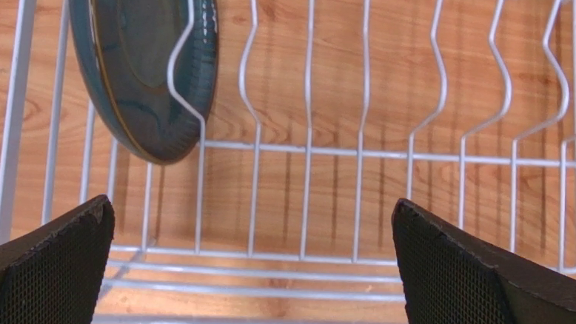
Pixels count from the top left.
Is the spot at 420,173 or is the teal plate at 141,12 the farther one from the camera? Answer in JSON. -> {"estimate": "spot at 420,173"}
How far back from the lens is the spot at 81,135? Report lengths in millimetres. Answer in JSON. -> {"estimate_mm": 289}
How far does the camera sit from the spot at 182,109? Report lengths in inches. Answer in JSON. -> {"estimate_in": 10}
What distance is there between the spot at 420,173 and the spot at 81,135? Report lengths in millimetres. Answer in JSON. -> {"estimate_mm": 213}
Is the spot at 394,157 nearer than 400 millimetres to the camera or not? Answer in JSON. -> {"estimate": true}
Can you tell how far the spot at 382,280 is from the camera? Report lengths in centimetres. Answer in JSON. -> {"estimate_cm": 30}
